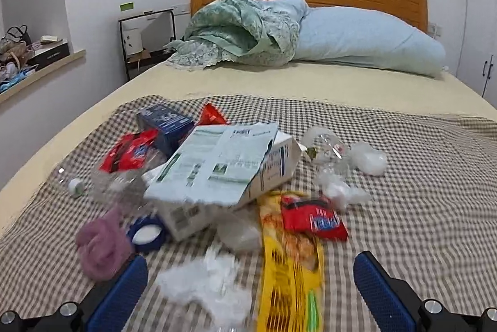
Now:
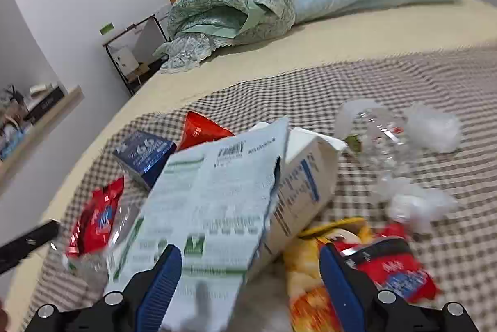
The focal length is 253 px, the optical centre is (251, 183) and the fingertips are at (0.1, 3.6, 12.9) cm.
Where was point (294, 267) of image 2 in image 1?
[264, 204]
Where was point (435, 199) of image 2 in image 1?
[354, 191]
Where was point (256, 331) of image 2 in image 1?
[239, 229]
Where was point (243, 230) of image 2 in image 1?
[249, 166]
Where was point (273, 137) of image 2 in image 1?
[269, 130]
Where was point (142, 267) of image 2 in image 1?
[183, 175]
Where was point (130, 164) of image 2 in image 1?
[156, 125]
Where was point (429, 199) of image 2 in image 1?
[350, 190]
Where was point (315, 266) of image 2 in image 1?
[277, 205]
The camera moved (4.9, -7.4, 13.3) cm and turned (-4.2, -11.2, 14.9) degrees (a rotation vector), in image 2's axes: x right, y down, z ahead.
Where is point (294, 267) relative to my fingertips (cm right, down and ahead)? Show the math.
Match in image 1: (264, 204)
Lens distortion: small
Corrected for the turn = (264, 204) rotated by (4.2, 11.2, -14.9) degrees = (317, 175)
Parallax in y = 175 - 267 = -92 px
Pixels from centre = 175 - 183 = -8 px
Depth = (focal length * move down - pixels from centre * move ahead) / parallax = (253 * (-7.4) - (-8) * 13.3) / (-92) = (-1872.2 - (-106.4)) / (-92) = -1765.8 / (-92) = 19.2 cm
Right of the camera ~ 3.4 cm
Down from the camera ~ 6.6 cm
From the fingertips = (right, down, depth) - fingertips = (3.4, 6.6, 19.2) - (0.1, 3.6, 12.9) = (3.3, 3.0, 6.3) cm
Is that point where the fingertips would close? no
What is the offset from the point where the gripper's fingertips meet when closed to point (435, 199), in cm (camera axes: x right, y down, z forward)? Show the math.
Match in image 1: (354, 191)
Lens distortion: too large to triangulate
Depth ~ 18.2 cm
Right of the camera ~ 16.4 cm
Down from the camera ~ 1.4 cm
From the fingertips = (right, down, depth) - fingertips = (16.4, 1.4, 18.2) - (0.1, 3.6, 12.9) = (16.3, -2.2, 5.3) cm
Is that point where the fingertips would close? no
